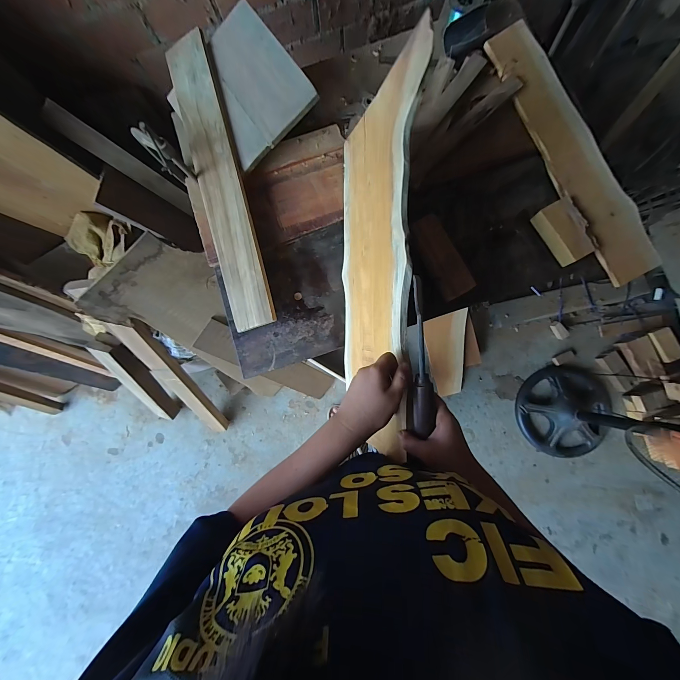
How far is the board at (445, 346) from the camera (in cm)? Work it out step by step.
Edge pixels: (445, 314), (445, 396)
Actual size ≈ 36.0 cm
Size in the image = 396 - 314 = 82 px
Focal length ≈ 290 px
Depth = focal length × actual size / size in the image = 290 × 36.0 / 82 = 127.3 cm
